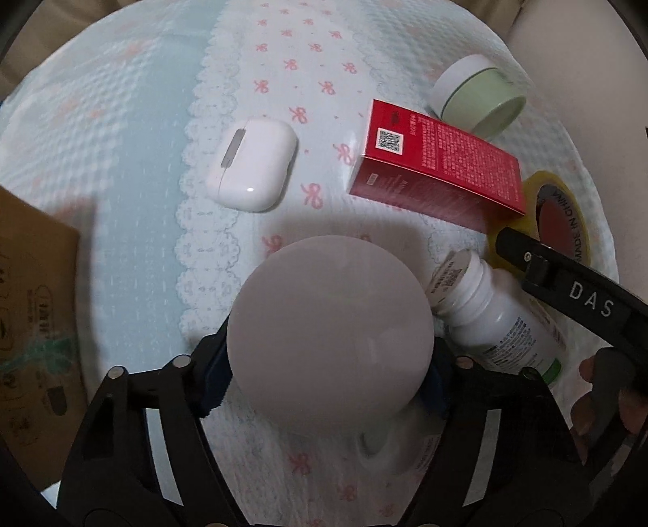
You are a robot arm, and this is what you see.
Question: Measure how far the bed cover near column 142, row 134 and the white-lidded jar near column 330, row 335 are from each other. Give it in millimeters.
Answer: About 172 mm

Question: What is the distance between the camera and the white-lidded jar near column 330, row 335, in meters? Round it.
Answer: About 0.07 m

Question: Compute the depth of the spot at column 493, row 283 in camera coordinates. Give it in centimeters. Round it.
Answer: About 10 cm

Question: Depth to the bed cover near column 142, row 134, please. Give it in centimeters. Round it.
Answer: About 12 cm

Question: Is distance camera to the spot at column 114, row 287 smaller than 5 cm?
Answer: No

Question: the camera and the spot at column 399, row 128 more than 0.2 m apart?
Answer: No

